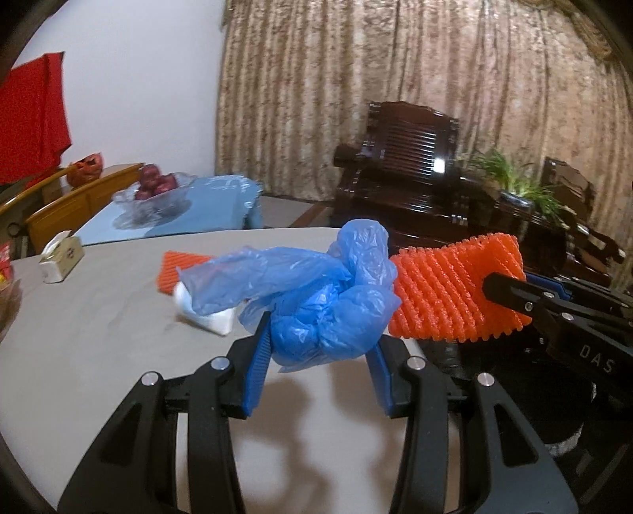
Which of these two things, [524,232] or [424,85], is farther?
[524,232]

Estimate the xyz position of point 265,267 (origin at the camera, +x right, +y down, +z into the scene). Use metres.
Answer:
(-0.023, 0.003, 0.106)

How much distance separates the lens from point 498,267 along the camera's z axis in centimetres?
12.3

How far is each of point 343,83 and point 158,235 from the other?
1.93 m

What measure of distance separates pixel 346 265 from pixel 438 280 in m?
0.07

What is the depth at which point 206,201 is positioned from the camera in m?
0.69

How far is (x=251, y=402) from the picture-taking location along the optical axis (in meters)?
0.07

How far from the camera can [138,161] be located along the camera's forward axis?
1368 mm

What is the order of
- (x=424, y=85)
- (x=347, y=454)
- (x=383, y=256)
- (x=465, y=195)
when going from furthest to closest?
(x=424, y=85), (x=465, y=195), (x=347, y=454), (x=383, y=256)

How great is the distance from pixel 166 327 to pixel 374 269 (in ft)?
0.98

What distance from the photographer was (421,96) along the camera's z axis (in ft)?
4.80

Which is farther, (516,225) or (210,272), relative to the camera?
(516,225)

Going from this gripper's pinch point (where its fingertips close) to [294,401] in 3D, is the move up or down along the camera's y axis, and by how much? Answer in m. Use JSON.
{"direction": "down", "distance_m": 0.110}

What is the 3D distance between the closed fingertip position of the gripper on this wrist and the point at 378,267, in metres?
0.05

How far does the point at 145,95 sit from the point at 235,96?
0.97 meters

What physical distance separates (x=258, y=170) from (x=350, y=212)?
1.33 m

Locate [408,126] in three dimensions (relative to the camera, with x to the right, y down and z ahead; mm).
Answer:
(674, -991, 1534)

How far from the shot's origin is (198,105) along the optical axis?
176.6 cm

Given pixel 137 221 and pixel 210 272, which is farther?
pixel 137 221

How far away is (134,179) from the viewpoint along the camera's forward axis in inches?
41.98

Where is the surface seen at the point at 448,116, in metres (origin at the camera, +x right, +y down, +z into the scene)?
(0.984, -1.088, 1.415)

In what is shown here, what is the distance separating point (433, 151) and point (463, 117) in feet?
1.55

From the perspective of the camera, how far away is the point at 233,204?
2.230 ft

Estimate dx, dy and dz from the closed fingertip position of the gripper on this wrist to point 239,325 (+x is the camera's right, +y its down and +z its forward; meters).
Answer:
(-0.104, 0.051, 0.169)

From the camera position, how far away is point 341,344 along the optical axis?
0.297 feet

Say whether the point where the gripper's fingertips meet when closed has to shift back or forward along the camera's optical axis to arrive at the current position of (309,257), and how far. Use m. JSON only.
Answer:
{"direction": "back", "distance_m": 0.020}

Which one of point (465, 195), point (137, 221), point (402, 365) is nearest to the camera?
point (402, 365)
